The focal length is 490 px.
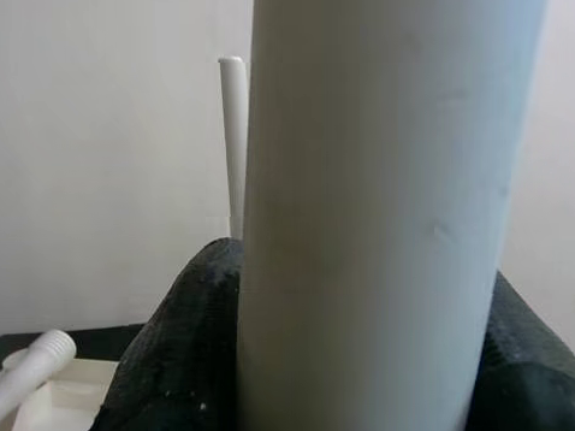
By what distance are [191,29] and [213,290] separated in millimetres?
488

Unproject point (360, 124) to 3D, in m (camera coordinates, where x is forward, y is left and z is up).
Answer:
(0.052, -0.008, 0.010)

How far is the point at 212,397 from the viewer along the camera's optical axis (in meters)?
0.061

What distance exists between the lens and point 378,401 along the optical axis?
0.055 metres

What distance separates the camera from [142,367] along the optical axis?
0.062 meters

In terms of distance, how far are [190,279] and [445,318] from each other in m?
0.038

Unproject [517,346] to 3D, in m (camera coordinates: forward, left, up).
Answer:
(0.061, -0.029, -0.016)

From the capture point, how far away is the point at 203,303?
0.070 meters

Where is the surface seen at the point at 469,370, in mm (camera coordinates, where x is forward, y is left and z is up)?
(59, -22, -19)

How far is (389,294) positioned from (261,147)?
2.3cm

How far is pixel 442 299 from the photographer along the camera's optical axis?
0.054 meters

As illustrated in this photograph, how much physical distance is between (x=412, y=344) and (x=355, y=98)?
0.027 m

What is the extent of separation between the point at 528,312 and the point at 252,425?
0.137 ft

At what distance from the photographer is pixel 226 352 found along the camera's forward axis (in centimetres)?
6.5

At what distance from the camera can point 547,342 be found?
0.206 ft

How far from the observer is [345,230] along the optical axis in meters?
0.053

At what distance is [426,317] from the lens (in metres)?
0.054
